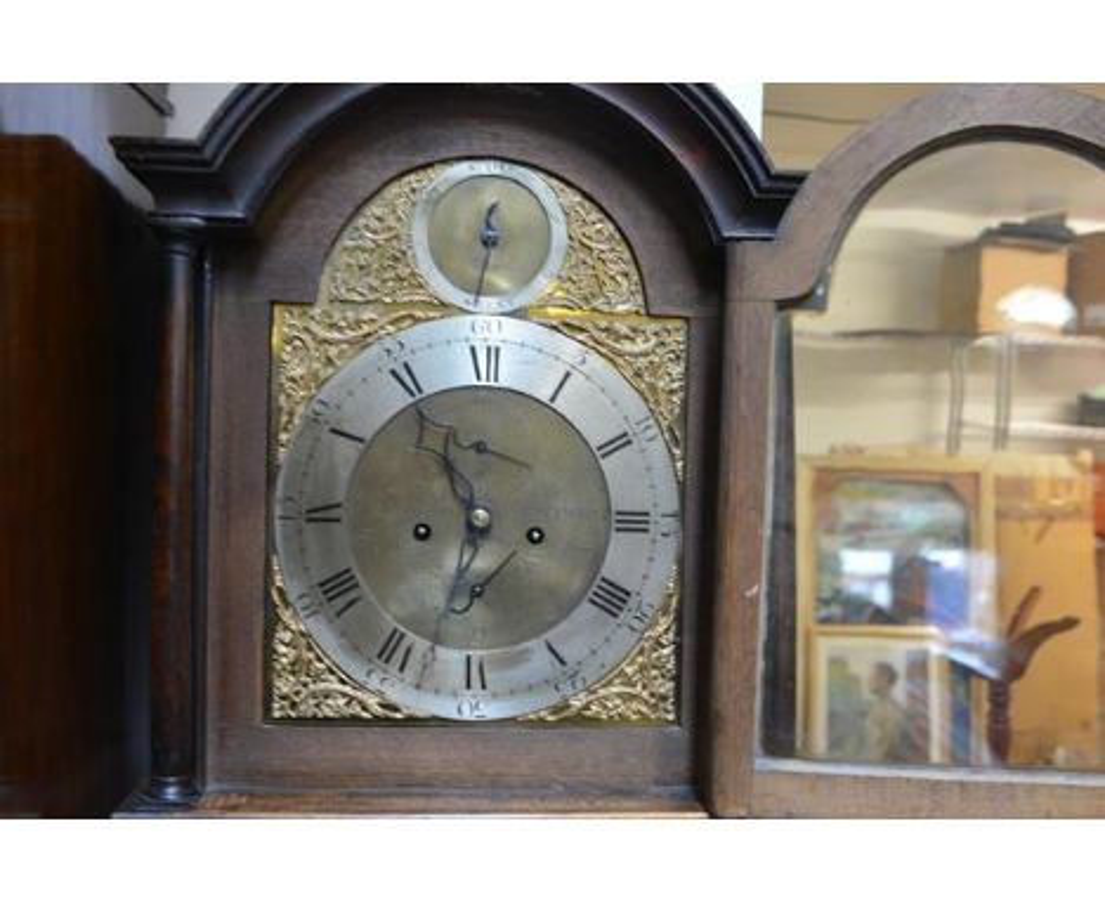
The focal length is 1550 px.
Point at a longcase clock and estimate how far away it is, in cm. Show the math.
Location: (445, 447)
Edge pixels: (388, 808), (494, 93)
Size in the image = sqrt((494 - 388)**2 + (808 - 93)**2) = 723 px
True size ~ 55.0 cm
Distance from the camera = focal length * true size / size in the image = 1550 * 55.0 / 723 = 117.9 cm
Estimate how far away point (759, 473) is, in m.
1.152
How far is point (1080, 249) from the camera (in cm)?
121.1
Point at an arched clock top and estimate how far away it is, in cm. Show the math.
Location: (605, 109)
Edge pixels: (114, 142), (794, 175)
Size in the image = sqrt((794 - 114)**2 + (175 - 142)**2) = 681 px
True size ~ 49.7 cm
Distance from the camera = focal length * true size / size in the image = 1550 * 49.7 / 681 = 113.1 cm
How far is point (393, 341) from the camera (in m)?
1.185
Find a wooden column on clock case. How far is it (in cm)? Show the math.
Location: (173, 523)
Edge pixels: (168, 806), (178, 220)
Size in the image = sqrt((178 - 168)**2 + (806 - 220)**2) = 586 px
True size ~ 42.9 cm
Distance from the camera = focal length * true size / size in the image = 1550 * 42.9 / 586 = 113.5 cm
